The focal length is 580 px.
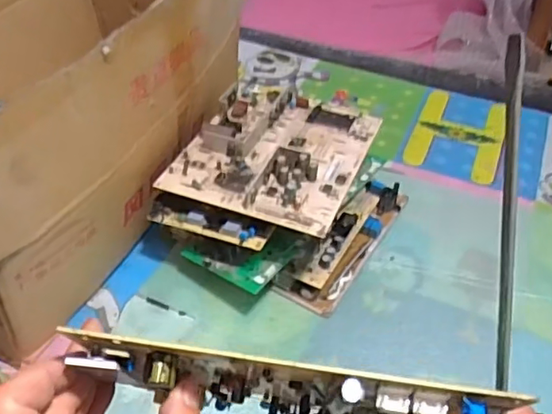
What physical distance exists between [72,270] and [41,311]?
53 mm

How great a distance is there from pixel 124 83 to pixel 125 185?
0.120 m

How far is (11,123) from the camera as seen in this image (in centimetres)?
44.2

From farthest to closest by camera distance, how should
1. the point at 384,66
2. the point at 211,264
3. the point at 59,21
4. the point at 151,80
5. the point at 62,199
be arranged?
the point at 384,66, the point at 59,21, the point at 211,264, the point at 151,80, the point at 62,199

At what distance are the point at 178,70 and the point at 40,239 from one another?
24.0 cm

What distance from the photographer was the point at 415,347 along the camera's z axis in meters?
0.635

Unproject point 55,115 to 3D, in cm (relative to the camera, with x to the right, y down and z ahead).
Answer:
(-18.7, -7.8, 47.9)

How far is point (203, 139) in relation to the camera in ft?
2.211

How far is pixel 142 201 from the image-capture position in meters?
0.670

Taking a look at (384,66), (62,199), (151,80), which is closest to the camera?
(62,199)

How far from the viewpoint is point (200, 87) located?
2.335 ft

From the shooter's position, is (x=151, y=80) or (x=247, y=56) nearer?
(x=151, y=80)

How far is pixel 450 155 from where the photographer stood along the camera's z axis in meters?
0.892

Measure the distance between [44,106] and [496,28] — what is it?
3.027 ft

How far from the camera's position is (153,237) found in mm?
747

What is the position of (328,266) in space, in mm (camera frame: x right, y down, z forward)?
(61, 70, 674)

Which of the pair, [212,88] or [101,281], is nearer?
[101,281]

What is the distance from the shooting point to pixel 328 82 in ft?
3.372

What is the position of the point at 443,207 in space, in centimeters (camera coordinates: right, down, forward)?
(22.8, 0.1, 79.8)

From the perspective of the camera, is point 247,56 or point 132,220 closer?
point 132,220

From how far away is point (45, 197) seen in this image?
503 mm

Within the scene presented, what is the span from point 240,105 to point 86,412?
522 mm

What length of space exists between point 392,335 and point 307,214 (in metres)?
0.175
